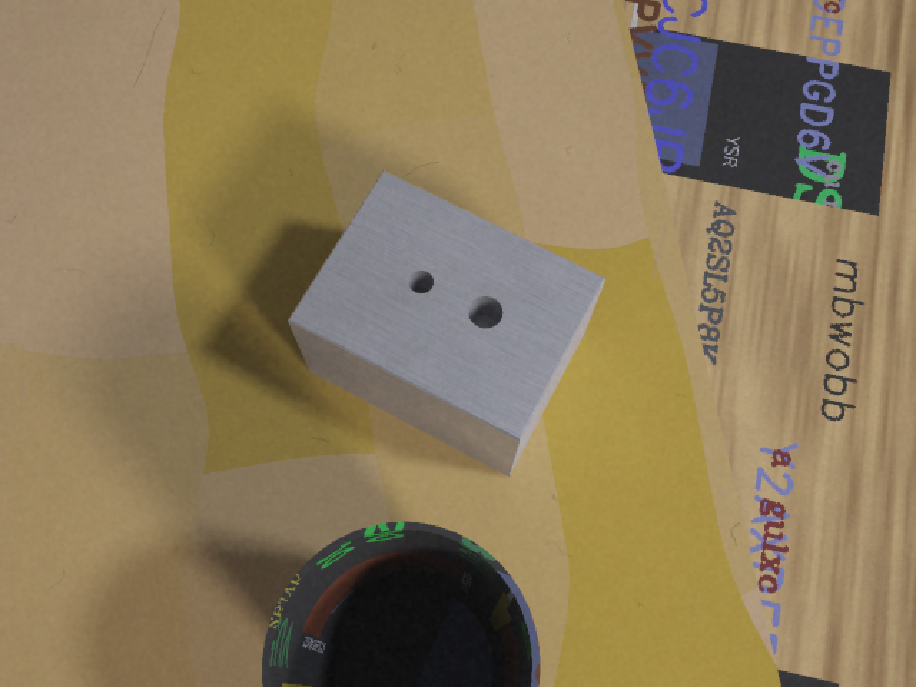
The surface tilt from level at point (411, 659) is 0°.
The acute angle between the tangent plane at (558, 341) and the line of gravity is 90°.
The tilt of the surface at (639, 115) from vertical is 90°.
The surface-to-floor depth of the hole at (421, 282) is 0.01 metres.
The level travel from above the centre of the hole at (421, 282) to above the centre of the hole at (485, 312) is 0.02 metres.
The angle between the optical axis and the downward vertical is 19°.
